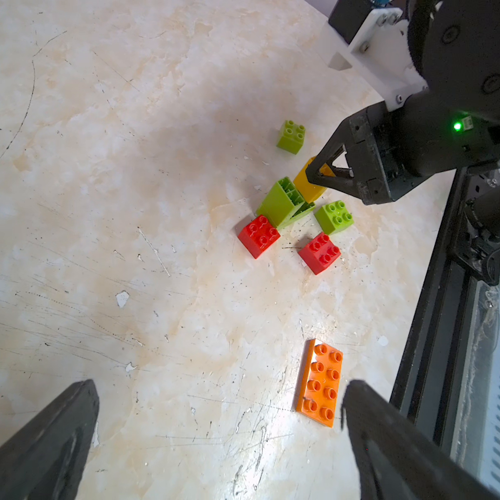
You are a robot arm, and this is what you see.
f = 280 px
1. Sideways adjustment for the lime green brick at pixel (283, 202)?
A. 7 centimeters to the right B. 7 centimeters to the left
A
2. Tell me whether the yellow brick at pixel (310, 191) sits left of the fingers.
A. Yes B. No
B
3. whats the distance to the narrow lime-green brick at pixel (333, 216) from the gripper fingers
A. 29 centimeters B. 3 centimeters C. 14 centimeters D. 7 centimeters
A
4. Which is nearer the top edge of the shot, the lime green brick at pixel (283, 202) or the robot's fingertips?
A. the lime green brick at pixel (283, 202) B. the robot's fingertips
A
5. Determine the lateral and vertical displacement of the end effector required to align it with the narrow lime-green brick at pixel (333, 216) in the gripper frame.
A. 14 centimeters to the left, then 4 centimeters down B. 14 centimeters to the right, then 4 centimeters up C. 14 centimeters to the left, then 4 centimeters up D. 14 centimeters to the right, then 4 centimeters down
D
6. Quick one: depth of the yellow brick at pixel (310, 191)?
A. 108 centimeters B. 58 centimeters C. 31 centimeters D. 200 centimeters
C
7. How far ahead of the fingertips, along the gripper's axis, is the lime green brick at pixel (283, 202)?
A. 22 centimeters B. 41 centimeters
A
